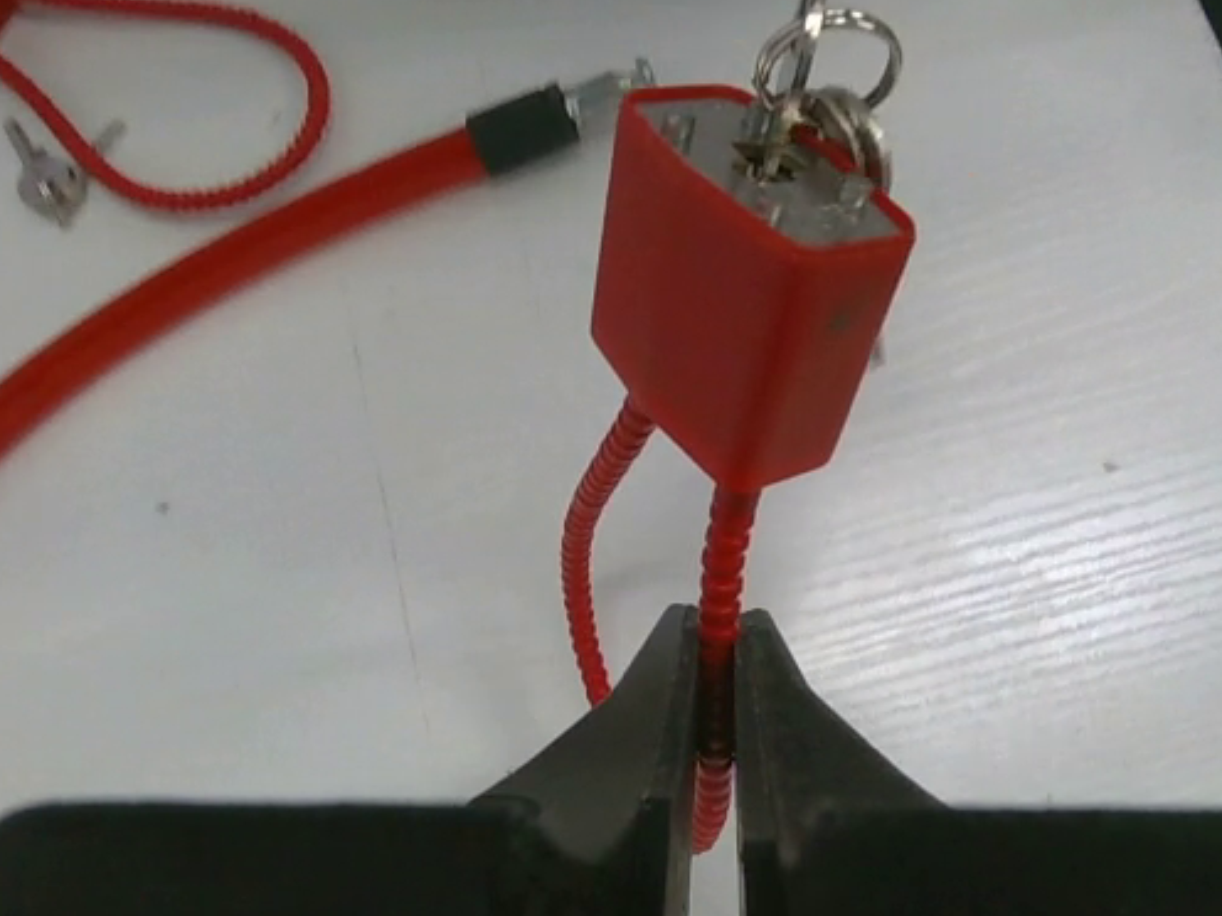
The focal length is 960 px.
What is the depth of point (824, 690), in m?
0.219
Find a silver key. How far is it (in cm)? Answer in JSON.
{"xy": [55, 185], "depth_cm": 25.5}
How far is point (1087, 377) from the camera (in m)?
0.233
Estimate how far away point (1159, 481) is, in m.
0.226
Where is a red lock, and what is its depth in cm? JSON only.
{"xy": [745, 289], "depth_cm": 9.0}
